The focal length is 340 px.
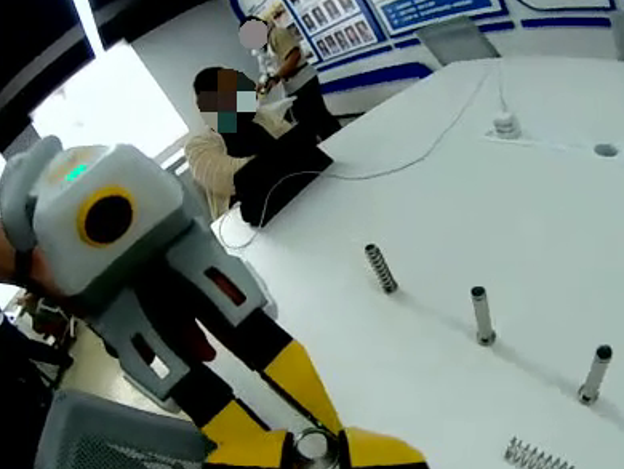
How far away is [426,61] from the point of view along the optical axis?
243.4 cm

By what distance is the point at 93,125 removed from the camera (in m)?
3.579

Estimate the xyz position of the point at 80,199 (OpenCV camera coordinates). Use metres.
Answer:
(-0.088, -0.016, 0.106)

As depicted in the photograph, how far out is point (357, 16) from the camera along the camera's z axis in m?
2.628

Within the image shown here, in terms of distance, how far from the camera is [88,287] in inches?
5.03

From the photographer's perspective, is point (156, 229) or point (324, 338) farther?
point (324, 338)

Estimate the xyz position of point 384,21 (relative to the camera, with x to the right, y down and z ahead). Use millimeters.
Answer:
(607, -1859, 2445)

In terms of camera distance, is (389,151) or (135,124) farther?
(135,124)

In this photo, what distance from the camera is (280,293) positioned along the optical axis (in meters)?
0.431

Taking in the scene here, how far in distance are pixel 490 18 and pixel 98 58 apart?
13.836ft

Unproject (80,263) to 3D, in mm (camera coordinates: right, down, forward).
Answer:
(-98, 9, 119)

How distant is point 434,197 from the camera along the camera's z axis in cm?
43.5

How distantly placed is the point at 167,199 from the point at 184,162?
4.271ft

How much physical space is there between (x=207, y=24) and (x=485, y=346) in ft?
16.943

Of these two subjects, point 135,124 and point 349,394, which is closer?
point 349,394

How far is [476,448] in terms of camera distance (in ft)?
0.567

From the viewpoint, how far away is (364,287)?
14.31 inches

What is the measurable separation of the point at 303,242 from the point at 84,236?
402 mm

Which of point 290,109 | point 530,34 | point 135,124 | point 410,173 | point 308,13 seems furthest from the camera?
point 135,124

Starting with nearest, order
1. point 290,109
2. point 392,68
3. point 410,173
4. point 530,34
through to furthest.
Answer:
point 410,173
point 530,34
point 290,109
point 392,68

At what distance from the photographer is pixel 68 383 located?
2290 millimetres

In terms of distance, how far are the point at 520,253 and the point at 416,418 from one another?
19.0 centimetres

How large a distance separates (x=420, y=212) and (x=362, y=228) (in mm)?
83
